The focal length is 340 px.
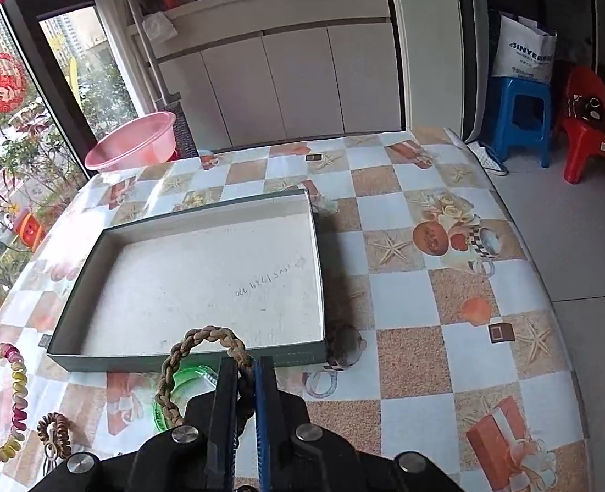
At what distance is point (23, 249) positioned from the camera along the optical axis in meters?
0.86

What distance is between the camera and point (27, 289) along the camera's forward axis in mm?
385

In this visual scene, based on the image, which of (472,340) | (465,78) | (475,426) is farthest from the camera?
(465,78)

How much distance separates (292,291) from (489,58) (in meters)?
1.51

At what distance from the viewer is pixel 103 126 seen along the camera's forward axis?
4.213 ft

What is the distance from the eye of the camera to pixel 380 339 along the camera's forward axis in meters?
0.28

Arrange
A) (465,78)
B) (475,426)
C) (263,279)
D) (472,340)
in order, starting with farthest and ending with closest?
1. (465,78)
2. (263,279)
3. (472,340)
4. (475,426)

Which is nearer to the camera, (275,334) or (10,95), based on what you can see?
(275,334)

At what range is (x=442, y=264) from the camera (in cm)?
33.5

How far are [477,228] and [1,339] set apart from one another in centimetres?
63.7

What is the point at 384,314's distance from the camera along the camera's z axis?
11.93 inches

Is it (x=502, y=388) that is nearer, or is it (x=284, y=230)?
(x=502, y=388)

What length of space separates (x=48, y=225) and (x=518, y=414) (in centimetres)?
136.5

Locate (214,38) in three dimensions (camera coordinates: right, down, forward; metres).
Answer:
(-0.343, -0.943, 1.273)

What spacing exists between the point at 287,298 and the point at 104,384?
0.682 ft

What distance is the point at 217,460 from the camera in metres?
0.06

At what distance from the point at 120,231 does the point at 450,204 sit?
439 mm

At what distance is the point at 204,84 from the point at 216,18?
0.35 m

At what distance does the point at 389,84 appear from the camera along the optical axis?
55.68 inches

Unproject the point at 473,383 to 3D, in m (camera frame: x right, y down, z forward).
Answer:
(0.147, 0.107, 0.239)

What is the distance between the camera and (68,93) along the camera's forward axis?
3.290 feet

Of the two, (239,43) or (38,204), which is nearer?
(38,204)

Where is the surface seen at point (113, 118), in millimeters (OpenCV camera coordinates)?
(-878, -650, 1372)
